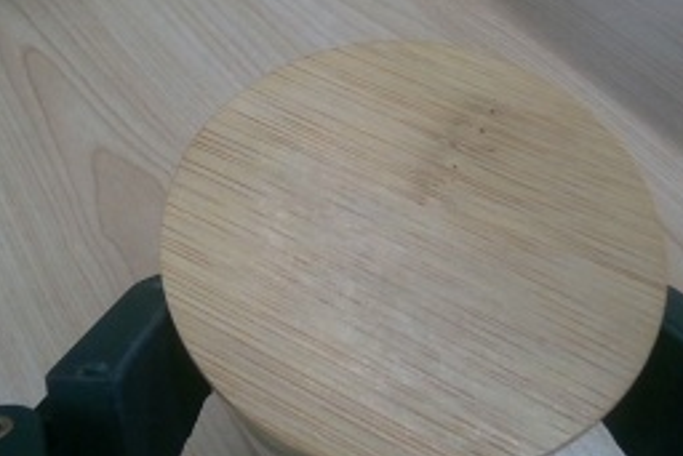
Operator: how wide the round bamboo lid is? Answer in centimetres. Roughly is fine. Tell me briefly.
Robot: Something like 7 centimetres.
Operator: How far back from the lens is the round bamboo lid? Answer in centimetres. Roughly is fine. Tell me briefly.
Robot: I'd estimate 8 centimetres.
